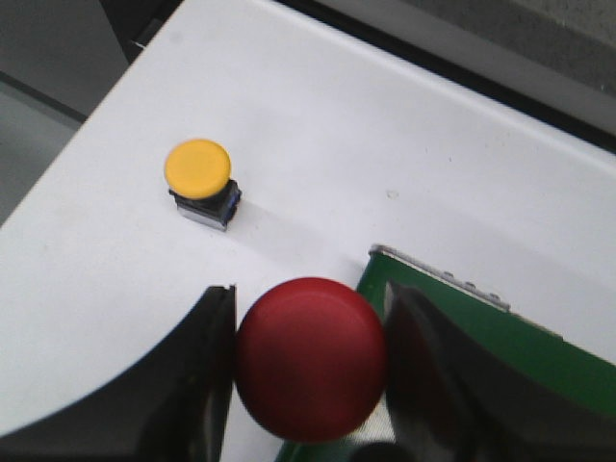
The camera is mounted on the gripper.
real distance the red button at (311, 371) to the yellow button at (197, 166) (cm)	18.8
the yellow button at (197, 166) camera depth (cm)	27.3
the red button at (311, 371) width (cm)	3.5
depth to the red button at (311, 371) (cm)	10.7
